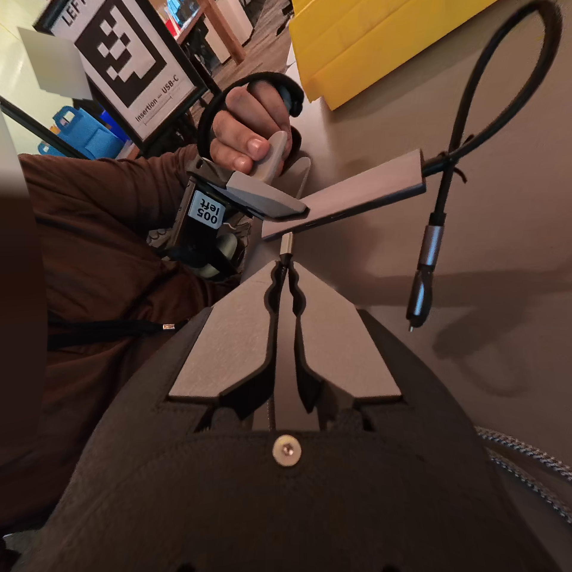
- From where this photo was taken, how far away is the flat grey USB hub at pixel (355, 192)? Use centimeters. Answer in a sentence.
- From where the picture was taken, the flat grey USB hub at pixel (355, 192) is about 13.2 cm away.
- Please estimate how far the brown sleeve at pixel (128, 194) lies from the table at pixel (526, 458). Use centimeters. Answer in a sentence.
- A string stretched from the brown sleeve at pixel (128, 194) to the table at pixel (526, 458) would measure 49.2 cm.
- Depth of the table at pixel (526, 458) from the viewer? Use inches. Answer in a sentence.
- In this image, the depth of the table at pixel (526, 458) is roughly 4.1 in.
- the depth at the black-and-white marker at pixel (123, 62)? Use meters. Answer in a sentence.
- From the viewpoint of this photo, the black-and-white marker at pixel (123, 62) is 0.572 m away.
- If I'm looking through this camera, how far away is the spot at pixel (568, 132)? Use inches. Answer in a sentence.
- From where the picture was taken, the spot at pixel (568, 132) is about 6.0 in away.
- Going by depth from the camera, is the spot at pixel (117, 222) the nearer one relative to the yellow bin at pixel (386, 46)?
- No
